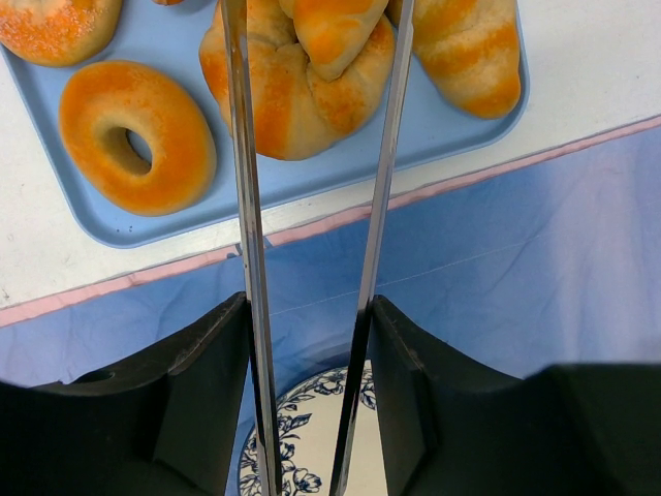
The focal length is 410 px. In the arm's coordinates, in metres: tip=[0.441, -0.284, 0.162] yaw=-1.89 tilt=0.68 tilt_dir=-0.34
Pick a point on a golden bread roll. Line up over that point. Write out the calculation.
Golden bread roll: pixel (114, 98)
Where the gripper would land: (315, 239)
Gap right in the picture ≈ -0.114 m
Gap up in the picture ≈ 0.086 m
Picture right, in the arm's axes = (cos(yaw), sin(yaw)) = (cos(-1.89), sin(-1.89)) = (-0.314, -0.949)
Picture up, in the arm's axes = (-sin(yaw), cos(yaw)) = (0.949, -0.314)
Move = gap right × picture right + gap up × picture up = -0.114 × (-0.314, -0.949) + 0.086 × (0.949, -0.314) = (0.117, 0.081) m
New position = tip + move = (0.441, -0.284) + (0.117, 0.081) = (0.558, -0.203) m
Length of the move = √(0.117² + 0.081²) = 0.142 m
Lined up to begin with (within 0.02 m)? 0.142 ≥ 0.02, so no
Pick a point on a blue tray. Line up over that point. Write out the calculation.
Blue tray: pixel (159, 36)
Where the gripper would land: (315, 239)
Gap right in the picture ≈ -0.098 m
Gap up in the picture ≈ 0.128 m
Picture right, in the arm's axes = (cos(yaw), sin(yaw)) = (cos(-1.89), sin(-1.89)) = (-0.314, -0.949)
Picture up, in the arm's axes = (-sin(yaw), cos(yaw)) = (0.949, -0.314)
Move = gap right × picture right + gap up × picture up = -0.098 × (-0.314, -0.949) + 0.128 × (0.949, -0.314) = (0.152, 0.053) m
New position = tip + move = (0.441, -0.284) + (0.152, 0.053) = (0.593, -0.231) m
Length of the move = √(0.152² + 0.053²) = 0.161 m
Lined up to begin with (within 0.02 m)? 0.161 ≥ 0.02, so no
